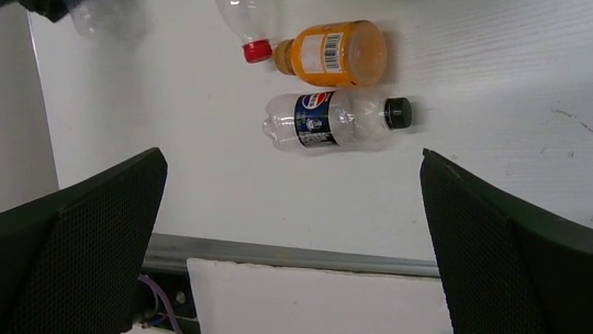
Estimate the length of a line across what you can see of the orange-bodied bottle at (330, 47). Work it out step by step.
Actual span ≈ 5.8 cm
Opposite edges: (329, 25), (332, 86)
Span in the image = √((332 - 329)² + (86 - 25)²) = 61 px
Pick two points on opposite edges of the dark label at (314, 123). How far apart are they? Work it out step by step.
Actual span ≈ 5.3 cm
Opposite edges: (313, 95), (316, 147)
Span in the image = √((316 - 313)² + (147 - 95)²) = 52 px
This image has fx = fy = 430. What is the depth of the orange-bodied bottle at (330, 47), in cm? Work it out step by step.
Depth = focal length × actual span / span in the image = 430 × 5.8 / 61 = 40.9 cm
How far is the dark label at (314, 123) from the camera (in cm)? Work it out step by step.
Depth = focal length × actual span / span in the image = 430 × 5.3 / 52 = 43.8 cm
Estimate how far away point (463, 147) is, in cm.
40.9
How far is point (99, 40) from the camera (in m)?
0.712
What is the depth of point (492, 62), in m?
0.386
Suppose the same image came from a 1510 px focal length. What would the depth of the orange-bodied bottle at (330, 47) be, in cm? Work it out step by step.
Depth = focal length × actual span / span in the image = 1510 × 5.8 / 61 = 143.6 cm
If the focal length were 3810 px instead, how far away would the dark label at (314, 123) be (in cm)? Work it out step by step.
Depth = focal length × actual span / span in the image = 3810 × 5.3 / 52 = 388.3 cm
